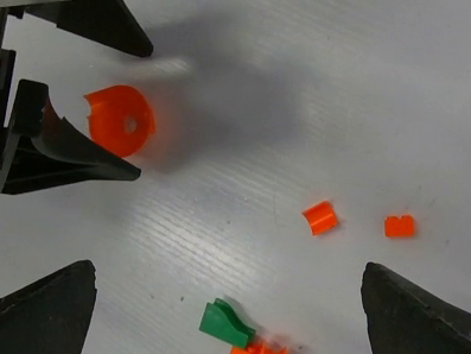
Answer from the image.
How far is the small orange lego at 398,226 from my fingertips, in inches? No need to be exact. 6 in.
